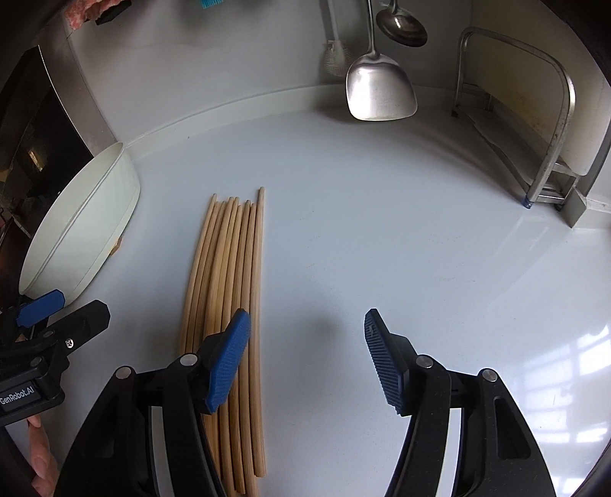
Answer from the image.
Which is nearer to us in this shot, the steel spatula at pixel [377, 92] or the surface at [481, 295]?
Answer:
The surface at [481, 295]
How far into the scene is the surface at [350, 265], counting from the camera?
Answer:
16.3cm
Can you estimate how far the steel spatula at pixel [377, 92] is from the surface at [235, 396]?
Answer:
33.8cm
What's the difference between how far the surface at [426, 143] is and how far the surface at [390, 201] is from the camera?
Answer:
4.3cm
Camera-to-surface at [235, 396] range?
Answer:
12.0cm
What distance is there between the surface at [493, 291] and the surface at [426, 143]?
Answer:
19.4cm
